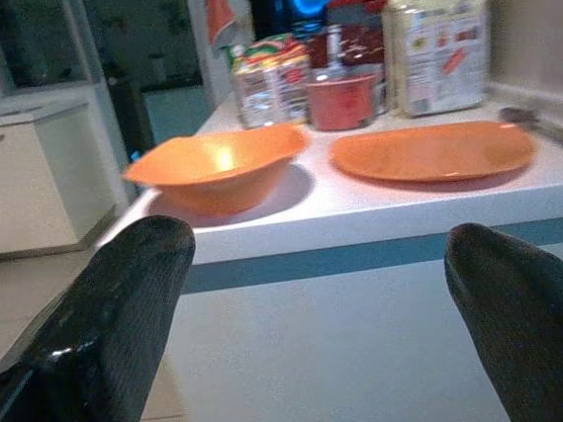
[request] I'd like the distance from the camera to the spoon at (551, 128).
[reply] 47.2 centimeters
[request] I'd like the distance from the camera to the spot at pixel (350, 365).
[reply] 42.4 centimeters
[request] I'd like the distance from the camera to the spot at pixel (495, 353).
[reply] 7.9 centimeters
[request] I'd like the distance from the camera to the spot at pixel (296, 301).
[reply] 38.8 centimeters
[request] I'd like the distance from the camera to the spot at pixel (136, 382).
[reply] 7.2 centimeters
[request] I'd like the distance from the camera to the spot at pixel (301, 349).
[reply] 41.3 centimeters
